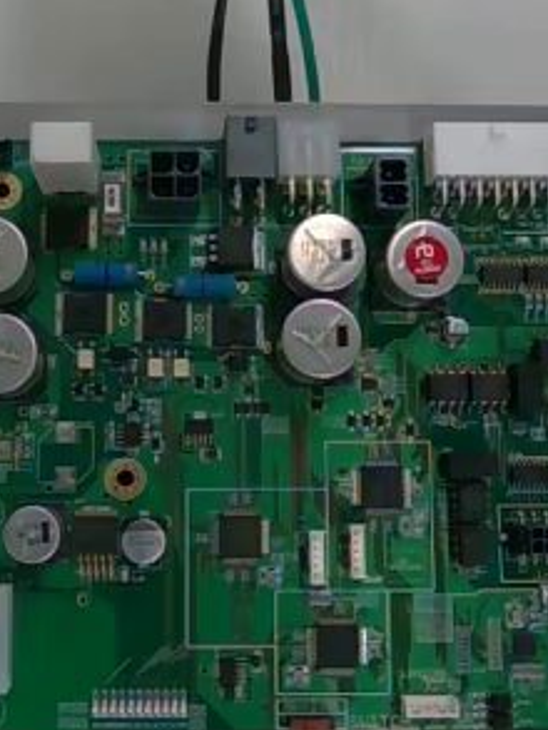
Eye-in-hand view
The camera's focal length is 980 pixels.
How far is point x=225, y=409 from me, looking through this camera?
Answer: about 9.1 inches
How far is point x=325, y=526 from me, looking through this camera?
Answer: about 9.1 inches
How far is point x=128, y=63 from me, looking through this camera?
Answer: about 15.5 inches
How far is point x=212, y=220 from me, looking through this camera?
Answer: about 9.2 inches
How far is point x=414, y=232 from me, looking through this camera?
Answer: about 8.8 inches
